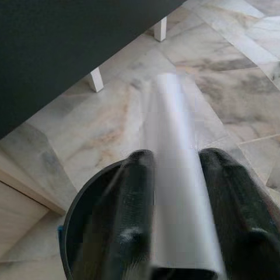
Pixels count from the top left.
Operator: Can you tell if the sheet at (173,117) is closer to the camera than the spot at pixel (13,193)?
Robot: Yes.
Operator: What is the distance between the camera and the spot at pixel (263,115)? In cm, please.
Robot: The spot at pixel (263,115) sits about 87 cm away.
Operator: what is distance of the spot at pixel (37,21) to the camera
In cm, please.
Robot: 47 cm from the camera.
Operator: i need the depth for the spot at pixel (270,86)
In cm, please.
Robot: Roughly 93 cm.
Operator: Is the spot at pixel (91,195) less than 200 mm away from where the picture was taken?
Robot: No.
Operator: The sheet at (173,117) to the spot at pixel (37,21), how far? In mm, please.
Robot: About 473 mm.
